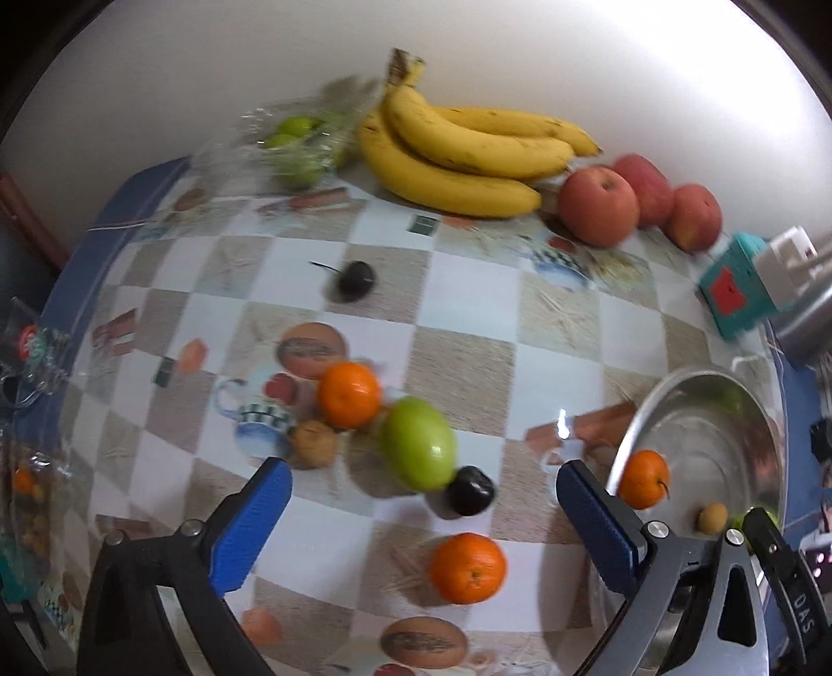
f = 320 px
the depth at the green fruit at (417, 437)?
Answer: The camera sees the green fruit at (417, 437) at a depth of 14.7 centimetres.
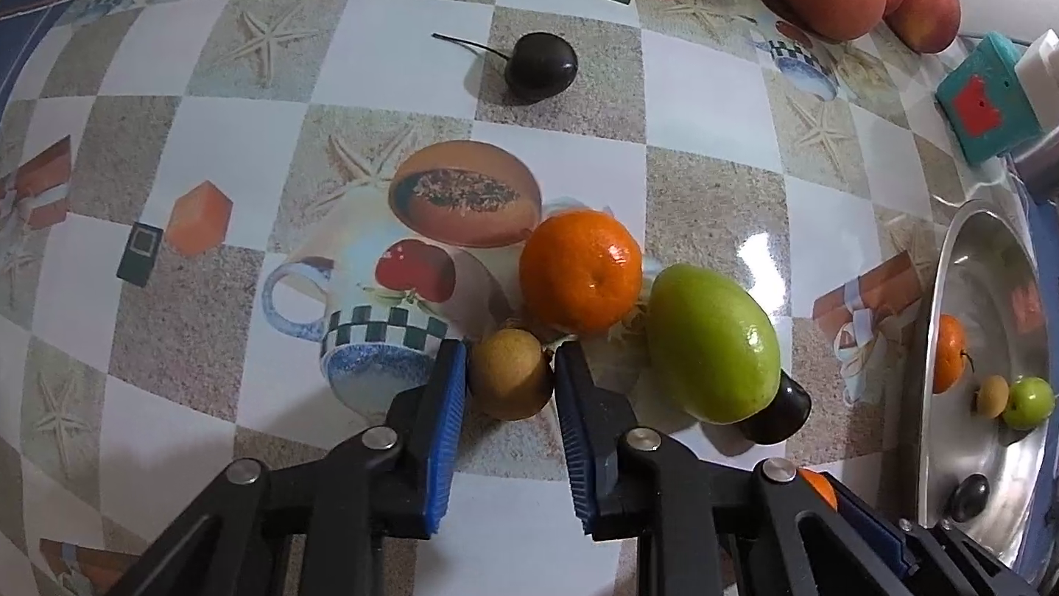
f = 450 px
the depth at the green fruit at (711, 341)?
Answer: The camera sees the green fruit at (711, 341) at a depth of 11.1 centimetres.
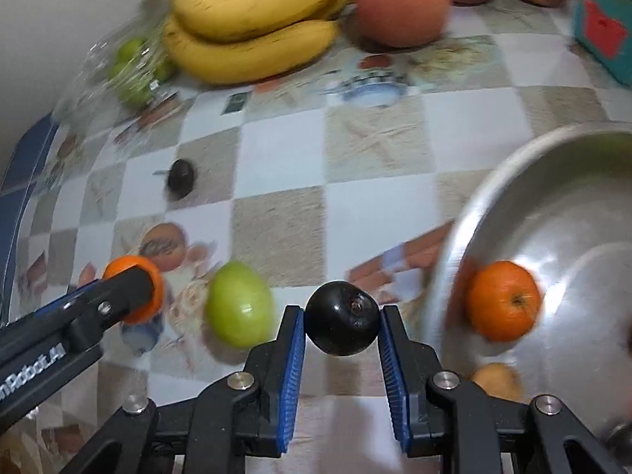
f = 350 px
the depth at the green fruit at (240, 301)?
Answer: The camera sees the green fruit at (240, 301) at a depth of 16.5 centimetres.
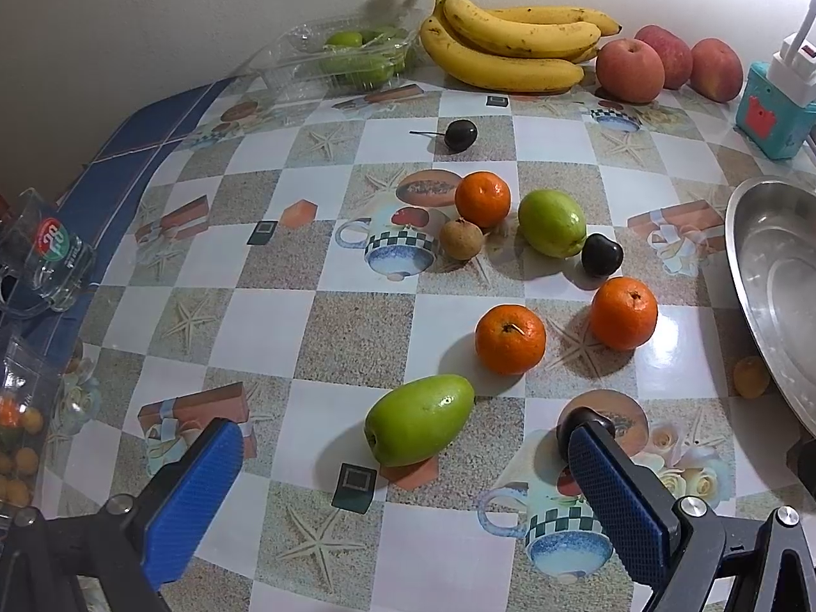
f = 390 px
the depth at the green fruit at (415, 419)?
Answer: The camera sees the green fruit at (415, 419) at a depth of 16.5 centimetres.
